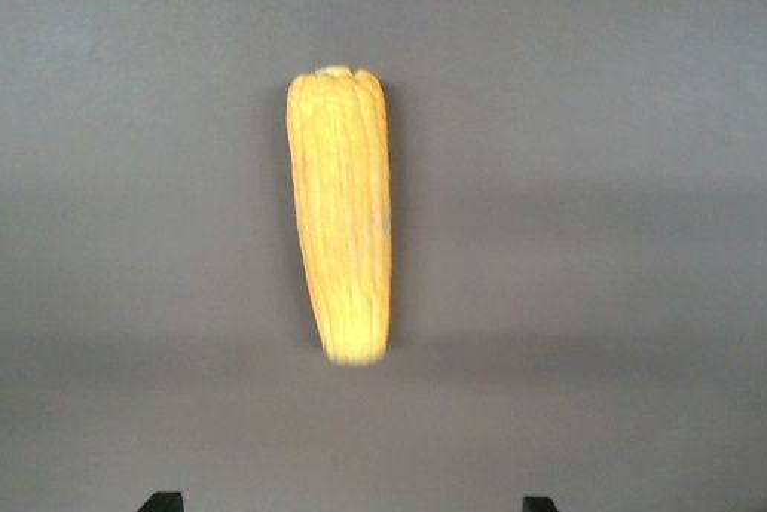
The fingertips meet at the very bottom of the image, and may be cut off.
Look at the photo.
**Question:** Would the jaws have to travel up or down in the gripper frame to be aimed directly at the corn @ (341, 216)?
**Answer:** Up.

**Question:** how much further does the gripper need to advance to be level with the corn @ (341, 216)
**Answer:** Around 13.6 cm.

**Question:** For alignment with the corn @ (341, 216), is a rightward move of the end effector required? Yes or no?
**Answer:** No.

